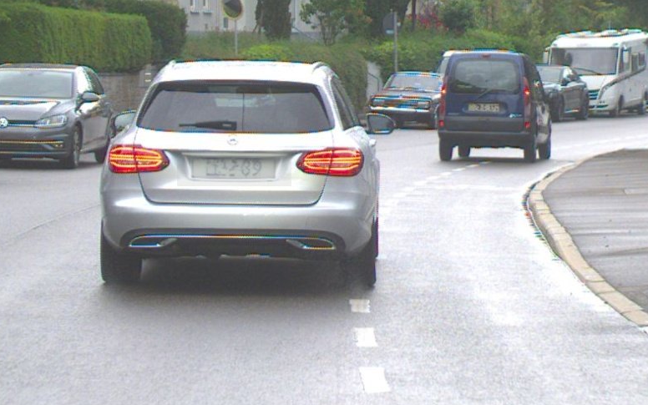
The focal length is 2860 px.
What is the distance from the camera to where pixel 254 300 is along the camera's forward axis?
16.9 metres

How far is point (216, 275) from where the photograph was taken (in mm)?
17136

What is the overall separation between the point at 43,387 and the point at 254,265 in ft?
16.7

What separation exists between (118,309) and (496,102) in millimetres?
30856

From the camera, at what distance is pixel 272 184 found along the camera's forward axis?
17.1 meters

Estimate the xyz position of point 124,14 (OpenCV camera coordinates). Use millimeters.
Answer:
(-4055, -3778, 57808)

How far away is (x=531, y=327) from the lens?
15.2 meters

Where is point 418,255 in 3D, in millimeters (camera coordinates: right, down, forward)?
(696, 385, 21107)

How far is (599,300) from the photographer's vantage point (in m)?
17.3

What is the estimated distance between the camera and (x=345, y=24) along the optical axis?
255 ft

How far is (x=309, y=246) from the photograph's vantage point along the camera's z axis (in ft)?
56.3

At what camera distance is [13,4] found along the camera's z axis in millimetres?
53853

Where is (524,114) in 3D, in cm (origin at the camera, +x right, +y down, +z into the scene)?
(327, -142, 4657)

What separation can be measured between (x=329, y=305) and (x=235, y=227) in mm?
766

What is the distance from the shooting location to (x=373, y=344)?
1454 cm

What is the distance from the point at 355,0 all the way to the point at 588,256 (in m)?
57.3
